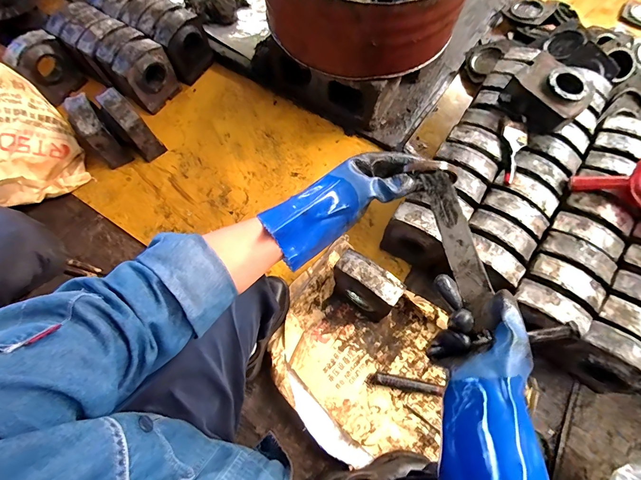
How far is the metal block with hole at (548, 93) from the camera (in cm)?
82.9
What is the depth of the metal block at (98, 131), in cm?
99.0
